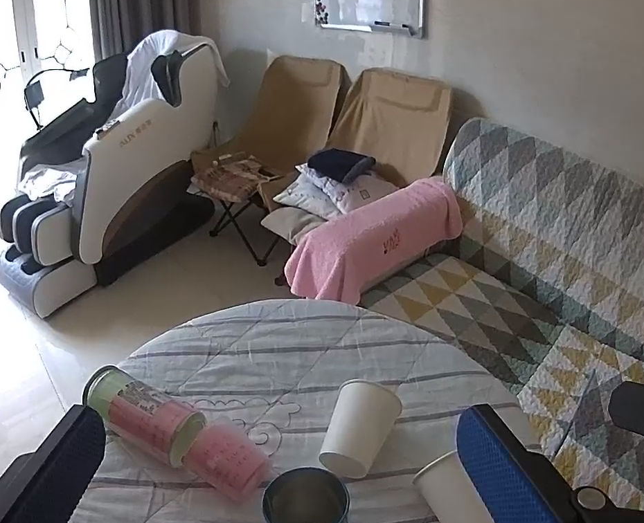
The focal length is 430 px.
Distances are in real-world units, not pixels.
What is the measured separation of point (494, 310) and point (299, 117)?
1.317 m

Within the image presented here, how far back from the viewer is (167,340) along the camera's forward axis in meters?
0.560

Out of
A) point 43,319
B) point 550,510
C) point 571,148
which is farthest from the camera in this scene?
point 43,319

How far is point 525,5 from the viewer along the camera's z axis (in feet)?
3.771

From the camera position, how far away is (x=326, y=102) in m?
1.904

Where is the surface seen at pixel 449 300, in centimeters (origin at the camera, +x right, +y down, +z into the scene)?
(37.5, 11.1, 121.6)

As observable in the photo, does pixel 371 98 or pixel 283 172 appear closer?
pixel 371 98

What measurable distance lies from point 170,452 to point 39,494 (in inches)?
13.69

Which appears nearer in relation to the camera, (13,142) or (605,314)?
(605,314)

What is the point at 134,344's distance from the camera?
152.2 centimetres

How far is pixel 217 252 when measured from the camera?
210.2cm

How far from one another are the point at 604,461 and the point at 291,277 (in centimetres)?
97.0

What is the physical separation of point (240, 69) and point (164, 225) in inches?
42.43

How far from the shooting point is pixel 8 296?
5.549ft

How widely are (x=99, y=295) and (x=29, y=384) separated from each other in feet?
1.880

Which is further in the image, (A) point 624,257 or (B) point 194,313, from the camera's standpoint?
(B) point 194,313

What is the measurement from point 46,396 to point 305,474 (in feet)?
4.578

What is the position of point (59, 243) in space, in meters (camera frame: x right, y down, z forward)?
(-1.088, -0.090, 1.537)

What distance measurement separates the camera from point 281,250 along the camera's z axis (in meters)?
2.093

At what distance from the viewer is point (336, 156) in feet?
5.400

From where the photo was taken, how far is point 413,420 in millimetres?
470

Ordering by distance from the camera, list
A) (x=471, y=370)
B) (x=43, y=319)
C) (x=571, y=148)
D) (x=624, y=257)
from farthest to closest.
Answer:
(x=43, y=319)
(x=571, y=148)
(x=624, y=257)
(x=471, y=370)

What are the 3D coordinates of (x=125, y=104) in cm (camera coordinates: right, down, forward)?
(-102.9, -86.0, 200.7)
